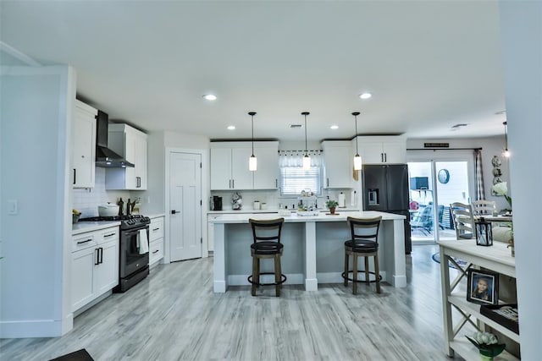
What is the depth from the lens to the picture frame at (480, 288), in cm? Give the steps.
Edges: (482, 269), (482, 304)
Physical size across the line of sight ~ 22.8 cm
Size in pixels = 304 - 269 = 35 px
Focal length ~ 280 px
Distance = focal length * physical size / size in pixels = 280 * 22.8 / 35 = 182.4 cm
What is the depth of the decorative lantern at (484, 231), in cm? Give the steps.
Edges: (483, 217), (484, 246)
Physical size across the line of sight ~ 20.2 cm
Size in pixels = sqrt((484 - 483)**2 + (246 - 217)**2) = 29 px
Distance = focal length * physical size / size in pixels = 280 * 20.2 / 29 = 195.0 cm
